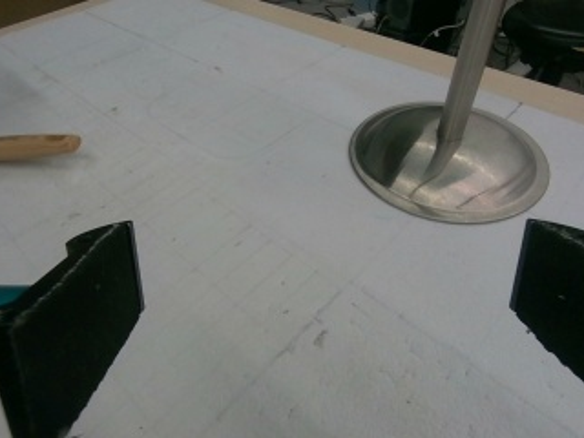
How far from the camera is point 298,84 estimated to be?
0.402 metres

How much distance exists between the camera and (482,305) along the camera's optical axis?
8.86 inches

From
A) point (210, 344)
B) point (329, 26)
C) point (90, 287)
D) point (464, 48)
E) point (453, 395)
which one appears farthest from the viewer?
point (329, 26)

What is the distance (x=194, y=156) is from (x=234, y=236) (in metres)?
0.098

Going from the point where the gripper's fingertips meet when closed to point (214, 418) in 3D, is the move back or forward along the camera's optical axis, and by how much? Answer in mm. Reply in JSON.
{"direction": "forward", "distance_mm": 76}

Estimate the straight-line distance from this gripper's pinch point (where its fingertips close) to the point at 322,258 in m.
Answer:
0.141

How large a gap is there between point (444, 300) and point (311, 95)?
23.9 centimetres

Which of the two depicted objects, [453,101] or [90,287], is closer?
[90,287]

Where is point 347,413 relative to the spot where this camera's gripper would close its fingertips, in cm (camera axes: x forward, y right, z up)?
(7.6, 2.0, -8.6)

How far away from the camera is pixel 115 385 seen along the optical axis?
0.200 m

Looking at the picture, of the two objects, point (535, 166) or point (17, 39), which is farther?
point (17, 39)

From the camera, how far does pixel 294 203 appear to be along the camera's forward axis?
28.5 cm

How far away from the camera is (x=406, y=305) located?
227mm

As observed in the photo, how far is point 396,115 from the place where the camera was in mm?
347

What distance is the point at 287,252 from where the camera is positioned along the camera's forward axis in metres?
0.255

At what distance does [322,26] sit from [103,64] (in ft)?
0.891

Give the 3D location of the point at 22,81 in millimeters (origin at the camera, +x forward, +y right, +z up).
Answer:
(434, -302, 155)

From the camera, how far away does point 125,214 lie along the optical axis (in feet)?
0.931

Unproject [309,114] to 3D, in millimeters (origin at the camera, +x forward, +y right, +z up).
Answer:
(365, 16, 96)

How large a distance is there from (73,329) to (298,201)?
0.749 feet

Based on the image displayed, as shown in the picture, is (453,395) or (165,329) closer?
(453,395)

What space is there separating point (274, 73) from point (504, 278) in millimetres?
300

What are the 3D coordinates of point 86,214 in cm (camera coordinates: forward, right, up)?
(28.5, -15.0, 0.3)

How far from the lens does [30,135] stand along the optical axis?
31.6 centimetres

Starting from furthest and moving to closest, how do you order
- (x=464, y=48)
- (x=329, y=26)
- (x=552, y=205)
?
(x=329, y=26)
(x=552, y=205)
(x=464, y=48)

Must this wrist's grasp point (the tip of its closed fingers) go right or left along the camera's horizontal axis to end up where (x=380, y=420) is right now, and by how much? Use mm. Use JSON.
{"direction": "right", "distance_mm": 35}

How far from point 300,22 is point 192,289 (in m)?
0.415
